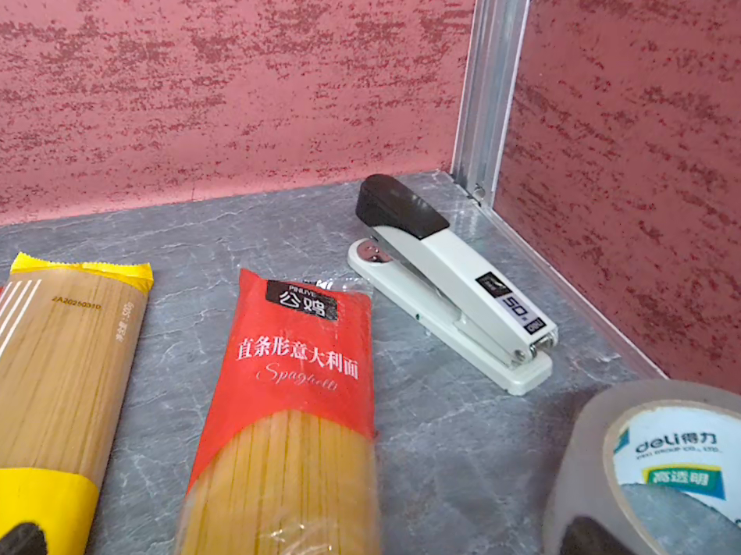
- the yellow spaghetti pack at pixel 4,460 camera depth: 22.2 centimeters.
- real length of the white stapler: 14.6 centimeters.
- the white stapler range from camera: 31.4 centimeters.
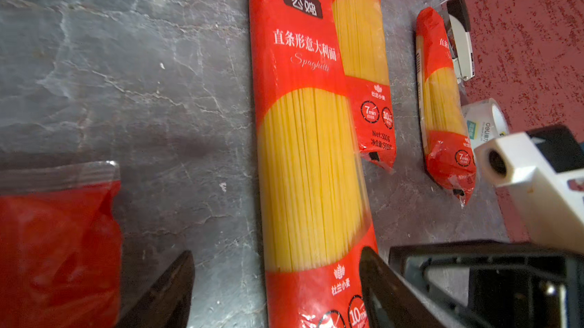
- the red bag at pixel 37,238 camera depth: 7.5 centimeters.
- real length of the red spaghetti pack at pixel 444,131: 28.3 centimeters.
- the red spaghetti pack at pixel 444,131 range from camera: 31.8 centimeters.
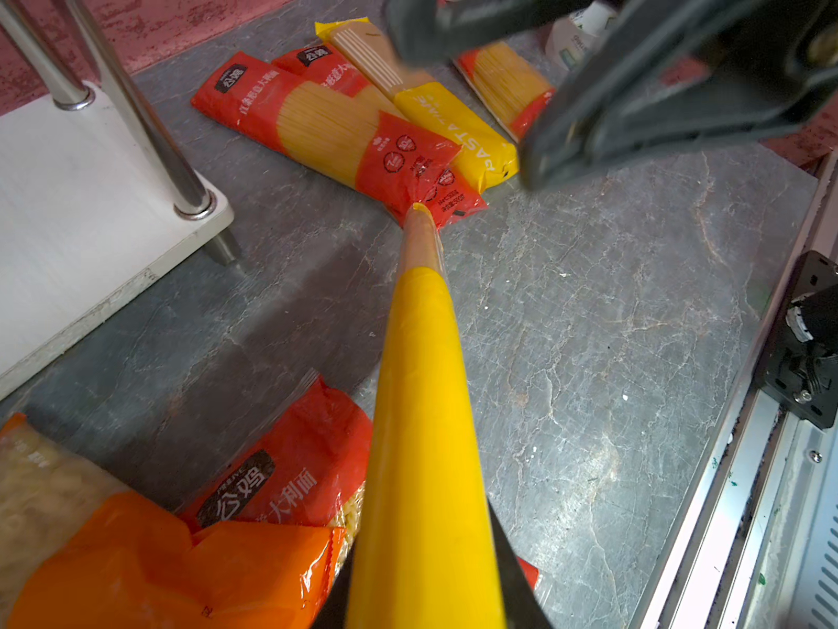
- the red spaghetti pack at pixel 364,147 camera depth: 34.9 centimeters.
